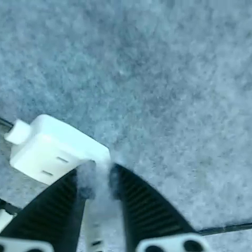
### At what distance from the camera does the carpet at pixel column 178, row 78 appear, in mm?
It's about 120 mm away.

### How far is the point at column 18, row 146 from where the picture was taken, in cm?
The depth is 12.2 cm.

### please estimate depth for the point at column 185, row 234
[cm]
8.1 cm.

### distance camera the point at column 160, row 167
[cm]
Somewhere near 14.9 cm.

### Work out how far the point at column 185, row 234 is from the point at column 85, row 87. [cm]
About 8.0 cm, straight-line.

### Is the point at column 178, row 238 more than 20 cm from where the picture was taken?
no

